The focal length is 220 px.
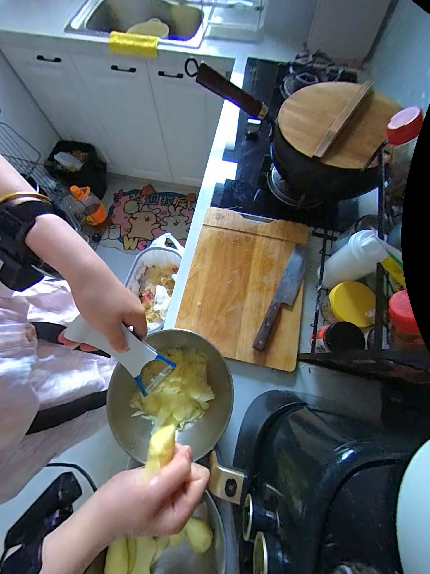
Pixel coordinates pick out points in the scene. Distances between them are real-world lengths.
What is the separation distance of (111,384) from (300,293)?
482mm

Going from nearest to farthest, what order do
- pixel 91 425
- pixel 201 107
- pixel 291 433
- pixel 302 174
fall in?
pixel 291 433 < pixel 91 425 < pixel 302 174 < pixel 201 107

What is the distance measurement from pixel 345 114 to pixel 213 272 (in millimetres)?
433

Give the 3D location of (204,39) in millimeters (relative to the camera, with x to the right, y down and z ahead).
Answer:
(-46, -1126, 981)

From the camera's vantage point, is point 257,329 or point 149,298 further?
point 149,298

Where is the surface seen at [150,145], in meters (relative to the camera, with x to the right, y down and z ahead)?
(-0.408, -0.890, 1.358)

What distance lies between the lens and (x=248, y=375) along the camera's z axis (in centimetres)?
48.1

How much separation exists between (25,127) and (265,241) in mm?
1544

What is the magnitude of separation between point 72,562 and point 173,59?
1.396 meters

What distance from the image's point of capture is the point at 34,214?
8.94 inches

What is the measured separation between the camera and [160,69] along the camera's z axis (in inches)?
37.18

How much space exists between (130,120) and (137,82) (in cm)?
24.1

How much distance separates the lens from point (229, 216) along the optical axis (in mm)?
594

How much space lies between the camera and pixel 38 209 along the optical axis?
0.232 metres

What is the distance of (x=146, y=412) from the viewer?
42.8cm

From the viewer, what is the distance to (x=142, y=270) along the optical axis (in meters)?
0.687

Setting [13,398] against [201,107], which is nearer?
[13,398]

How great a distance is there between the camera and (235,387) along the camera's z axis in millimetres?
466

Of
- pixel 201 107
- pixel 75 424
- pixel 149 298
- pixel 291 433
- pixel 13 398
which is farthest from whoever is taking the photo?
pixel 201 107

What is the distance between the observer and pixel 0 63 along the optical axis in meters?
1.026

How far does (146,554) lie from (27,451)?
0.266 metres

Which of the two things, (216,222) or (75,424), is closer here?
(75,424)

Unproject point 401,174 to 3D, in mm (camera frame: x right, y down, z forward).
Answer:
(269, -162, 311)
